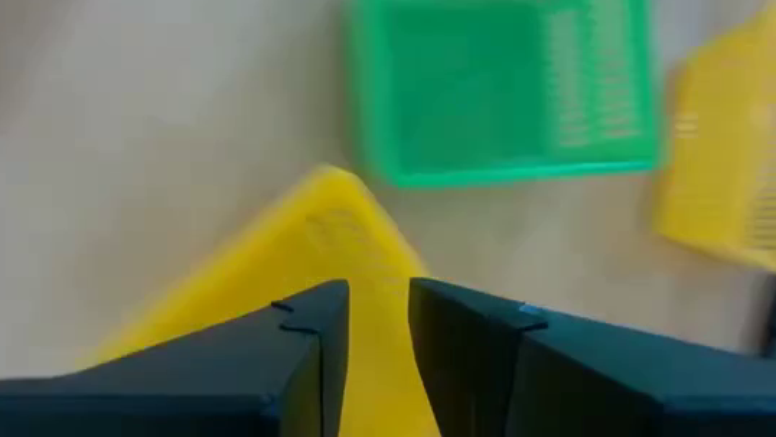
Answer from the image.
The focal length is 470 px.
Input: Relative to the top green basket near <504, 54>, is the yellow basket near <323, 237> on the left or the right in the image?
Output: left
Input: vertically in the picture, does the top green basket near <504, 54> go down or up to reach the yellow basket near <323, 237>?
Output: down
